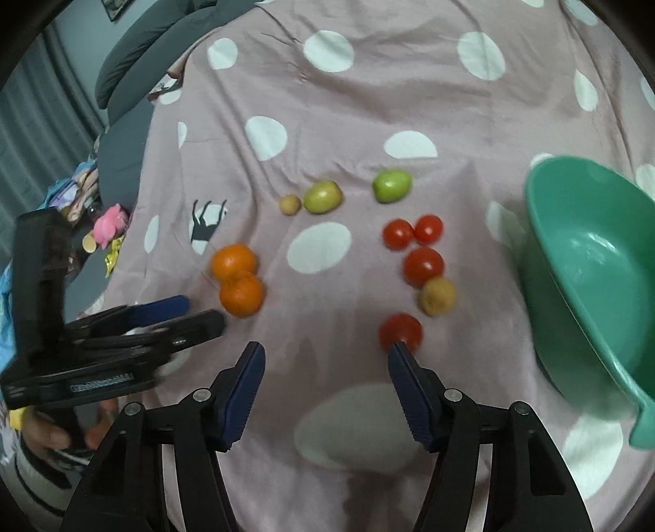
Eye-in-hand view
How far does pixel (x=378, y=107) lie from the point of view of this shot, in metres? 0.269m
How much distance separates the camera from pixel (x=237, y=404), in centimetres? 7.3cm
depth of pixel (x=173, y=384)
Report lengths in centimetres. 16.6cm
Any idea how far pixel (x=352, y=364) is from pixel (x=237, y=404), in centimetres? 10.4cm
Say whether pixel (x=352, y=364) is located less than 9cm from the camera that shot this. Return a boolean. false
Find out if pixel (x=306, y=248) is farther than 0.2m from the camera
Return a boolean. true
